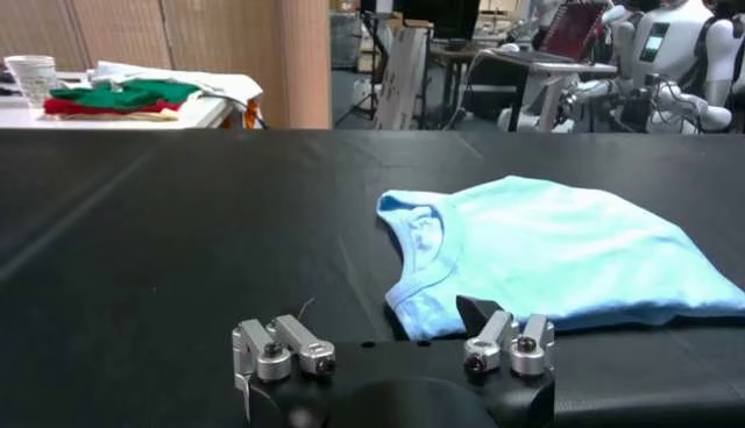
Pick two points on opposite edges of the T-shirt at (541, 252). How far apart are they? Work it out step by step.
Real span ~ 27.5 cm
Edge pixels: (401, 262), (694, 243)
Span in the image = sqrt((694 - 401)**2 + (262 - 243)**2) = 294 px
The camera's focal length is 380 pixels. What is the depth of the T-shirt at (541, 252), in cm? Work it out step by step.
Distance from the camera = focal length * real span / span in the image = 380 * 27.5 / 294 = 35.5 cm
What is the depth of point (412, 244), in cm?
35.3
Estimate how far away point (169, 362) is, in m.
0.259
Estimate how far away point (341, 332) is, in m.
0.288
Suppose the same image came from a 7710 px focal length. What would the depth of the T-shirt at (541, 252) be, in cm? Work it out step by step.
Distance from the camera = focal length * real span / span in the image = 7710 * 27.5 / 294 = 721.2 cm
